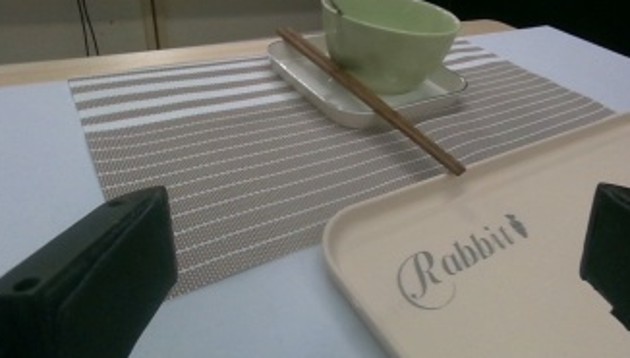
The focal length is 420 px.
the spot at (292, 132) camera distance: 31.5 centimeters
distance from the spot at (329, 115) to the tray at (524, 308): 19.5 centimeters
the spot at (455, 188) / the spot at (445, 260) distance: 6.6 centimeters
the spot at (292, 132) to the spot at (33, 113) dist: 18.2 centimeters
